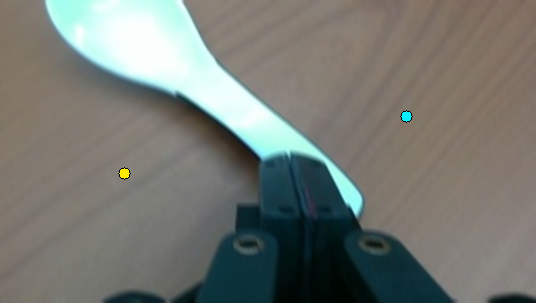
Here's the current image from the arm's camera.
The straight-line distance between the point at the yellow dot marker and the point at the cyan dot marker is 120 mm.
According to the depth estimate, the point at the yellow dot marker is 147 mm from the camera.
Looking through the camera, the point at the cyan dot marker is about 162 mm away.
